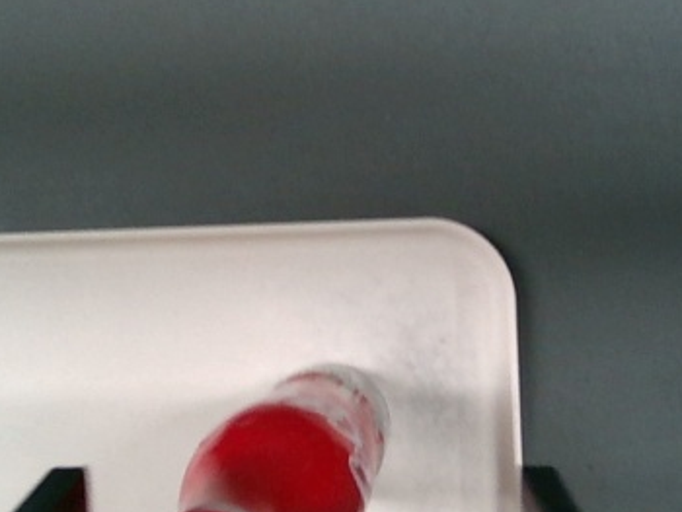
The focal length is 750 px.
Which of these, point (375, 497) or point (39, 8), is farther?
point (39, 8)

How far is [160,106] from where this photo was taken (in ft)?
1.10

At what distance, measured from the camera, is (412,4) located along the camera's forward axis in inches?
12.89

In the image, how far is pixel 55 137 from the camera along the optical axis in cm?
34.0

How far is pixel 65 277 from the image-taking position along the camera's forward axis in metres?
0.34

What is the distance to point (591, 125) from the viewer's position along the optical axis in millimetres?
317

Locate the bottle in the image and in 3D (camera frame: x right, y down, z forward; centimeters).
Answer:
[285,483], at (-1.4, 5.9, 19.6)

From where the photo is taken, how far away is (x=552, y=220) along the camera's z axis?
0.32m

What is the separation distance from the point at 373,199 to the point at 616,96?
4.44 inches

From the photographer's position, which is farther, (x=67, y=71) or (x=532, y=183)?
(x=67, y=71)

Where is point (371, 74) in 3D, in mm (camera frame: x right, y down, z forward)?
(13, -80, 328)

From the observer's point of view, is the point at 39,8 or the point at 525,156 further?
the point at 39,8

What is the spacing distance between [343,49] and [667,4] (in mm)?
140

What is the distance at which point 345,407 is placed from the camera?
10.20 inches

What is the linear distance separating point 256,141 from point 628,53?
0.542ft

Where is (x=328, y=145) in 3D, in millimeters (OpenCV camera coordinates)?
(-5, -49, 328)

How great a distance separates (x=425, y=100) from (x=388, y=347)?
0.354ft

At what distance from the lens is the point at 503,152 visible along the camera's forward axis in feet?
1.05
